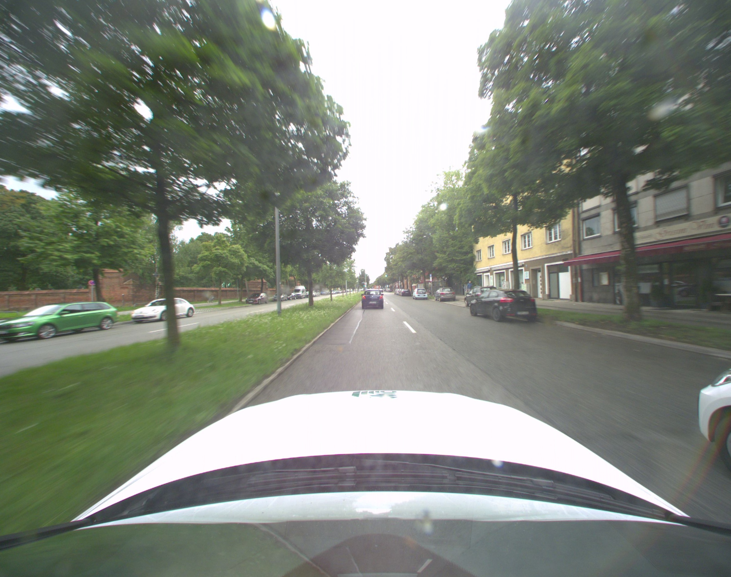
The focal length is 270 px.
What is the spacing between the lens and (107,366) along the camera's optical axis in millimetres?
4961

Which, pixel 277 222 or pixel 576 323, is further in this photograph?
pixel 277 222

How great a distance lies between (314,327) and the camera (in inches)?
358

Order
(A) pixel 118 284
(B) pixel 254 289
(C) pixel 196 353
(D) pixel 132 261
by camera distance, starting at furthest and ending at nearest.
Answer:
(B) pixel 254 289 > (A) pixel 118 284 > (D) pixel 132 261 > (C) pixel 196 353

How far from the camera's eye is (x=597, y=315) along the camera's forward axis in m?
10.5

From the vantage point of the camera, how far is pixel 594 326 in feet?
30.4

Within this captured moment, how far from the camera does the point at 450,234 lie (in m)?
43.0

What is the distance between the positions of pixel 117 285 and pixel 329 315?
30841 mm

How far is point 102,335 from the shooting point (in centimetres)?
1112

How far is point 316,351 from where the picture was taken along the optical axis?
6.62 meters

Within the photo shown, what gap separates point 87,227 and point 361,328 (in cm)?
1806

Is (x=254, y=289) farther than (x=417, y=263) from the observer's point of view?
Yes

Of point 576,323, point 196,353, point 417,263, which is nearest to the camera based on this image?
point 196,353

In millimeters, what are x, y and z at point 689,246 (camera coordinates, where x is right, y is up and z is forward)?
(13287, 1680, 11396)

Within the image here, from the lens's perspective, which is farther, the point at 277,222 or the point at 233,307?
the point at 233,307

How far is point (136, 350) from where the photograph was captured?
6.30 metres

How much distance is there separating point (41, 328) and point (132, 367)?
11.6 meters

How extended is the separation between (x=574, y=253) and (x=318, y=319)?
1836cm

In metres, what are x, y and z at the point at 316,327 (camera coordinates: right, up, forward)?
(-1.76, -1.32, 8.97)

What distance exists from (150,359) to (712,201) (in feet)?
65.6

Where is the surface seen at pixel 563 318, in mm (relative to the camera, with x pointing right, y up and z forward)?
(7822, -1251, 11080)

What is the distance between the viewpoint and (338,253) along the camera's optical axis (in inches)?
628

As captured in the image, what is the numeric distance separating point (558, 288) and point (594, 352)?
17626 mm
